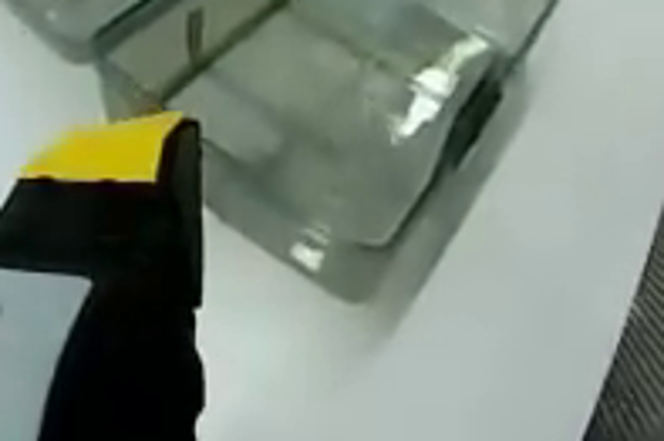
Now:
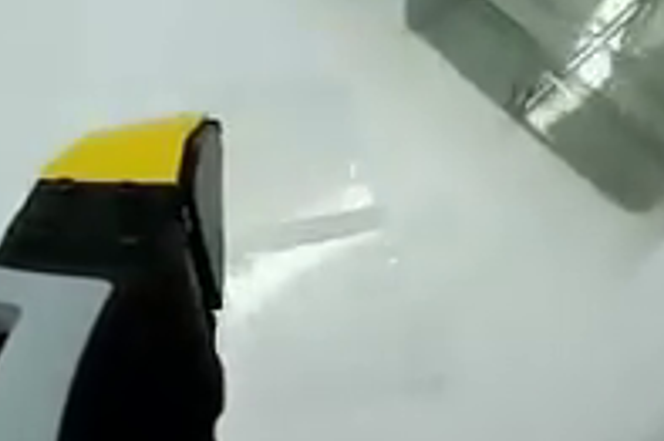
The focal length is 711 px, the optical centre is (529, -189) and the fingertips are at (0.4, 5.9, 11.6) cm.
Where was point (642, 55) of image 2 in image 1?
[349, 143]
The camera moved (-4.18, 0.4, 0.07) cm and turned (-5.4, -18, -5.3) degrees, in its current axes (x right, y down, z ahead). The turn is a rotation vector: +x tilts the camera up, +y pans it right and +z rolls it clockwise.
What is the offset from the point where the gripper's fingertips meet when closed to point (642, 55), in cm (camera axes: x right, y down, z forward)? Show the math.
In image 1: (349, 143)
Lens distortion: too large to triangulate
Depth ≈ 25.7 cm
Right of the camera ≈ 4.3 cm
Down from the camera ≈ 9.3 cm
From the fingertips = (right, down, depth) - fingertips = (4.3, 9.3, 25.7) - (0.4, 5.9, 11.6) = (3.9, 3.4, 14.1) cm
Between the fingers? no
